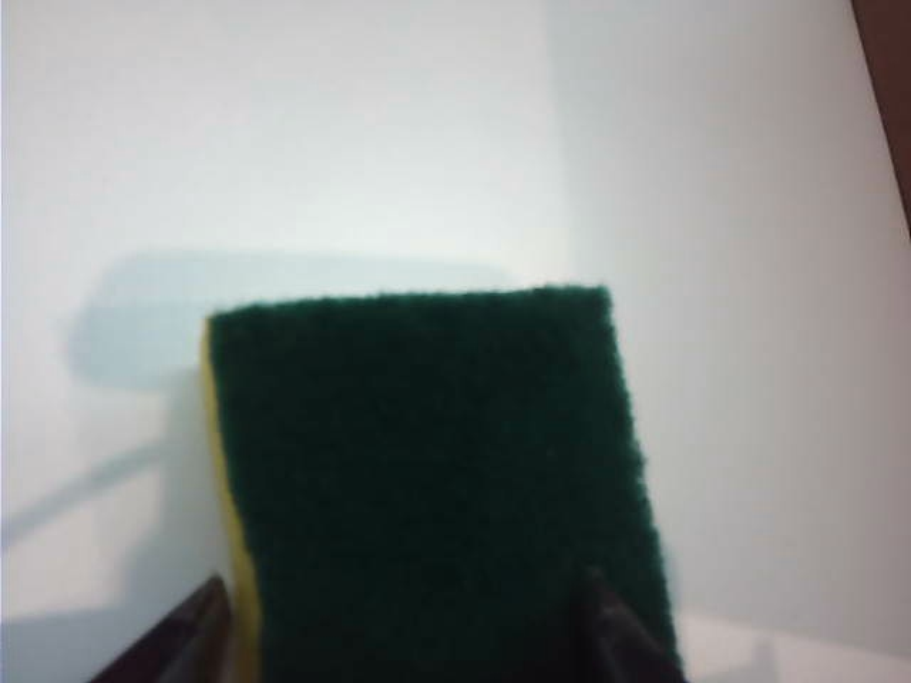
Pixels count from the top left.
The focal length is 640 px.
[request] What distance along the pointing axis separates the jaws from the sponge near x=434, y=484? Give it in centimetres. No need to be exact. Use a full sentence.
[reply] Depth-wise, along the approach, the sponge near x=434, y=484 lies in front of the fingers by 1 centimetre.
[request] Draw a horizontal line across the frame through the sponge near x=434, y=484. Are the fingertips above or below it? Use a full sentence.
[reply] In the frame, the fingertips are below the sponge near x=434, y=484.
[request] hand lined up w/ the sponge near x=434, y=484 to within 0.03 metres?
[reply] yes
